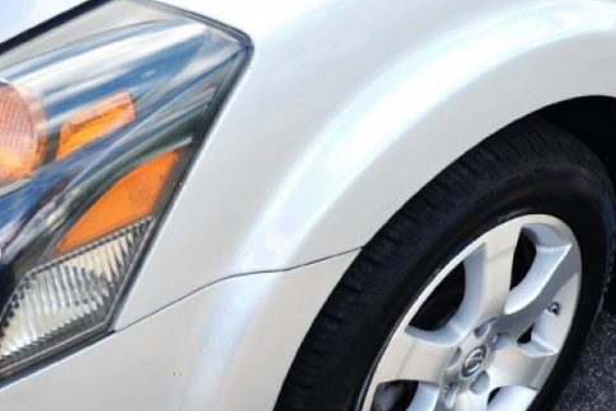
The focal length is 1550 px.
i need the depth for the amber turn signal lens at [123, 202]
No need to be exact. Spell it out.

one hundred seventy-six centimetres

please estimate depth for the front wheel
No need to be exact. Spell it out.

two hundred eighteen centimetres

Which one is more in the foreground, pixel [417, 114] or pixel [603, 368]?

pixel [417, 114]

